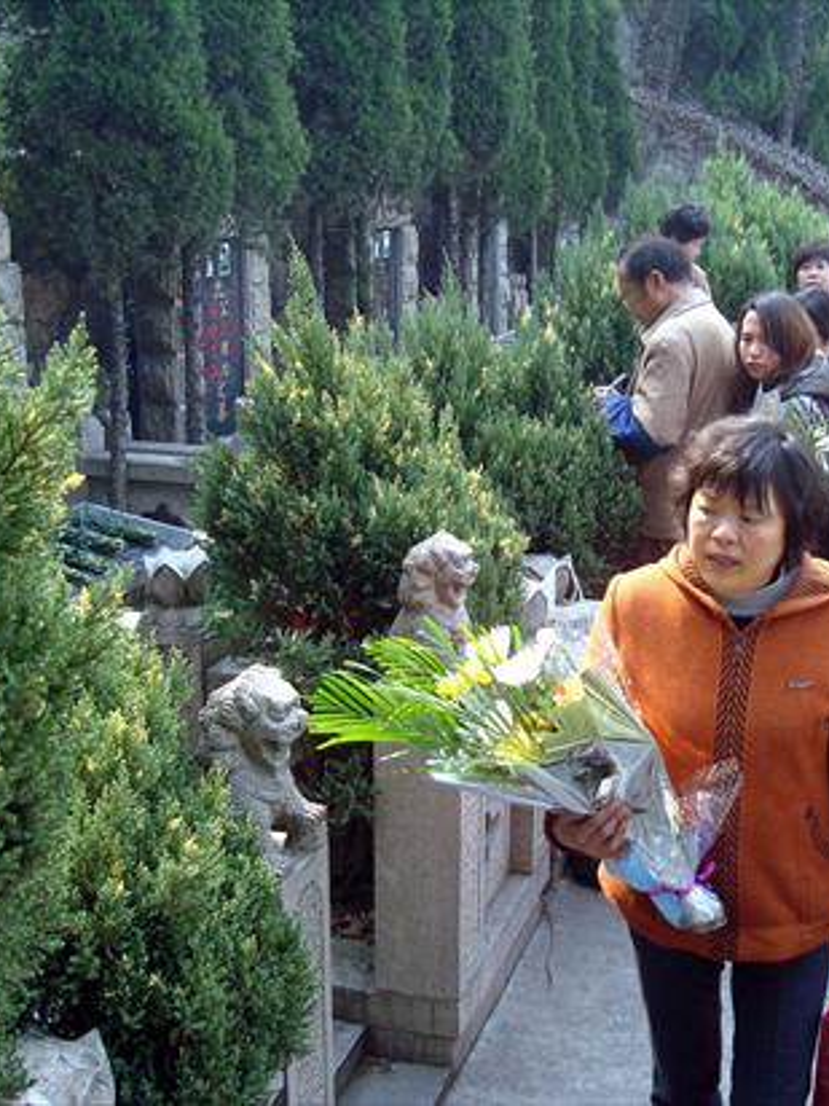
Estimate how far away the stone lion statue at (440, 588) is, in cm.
376.4
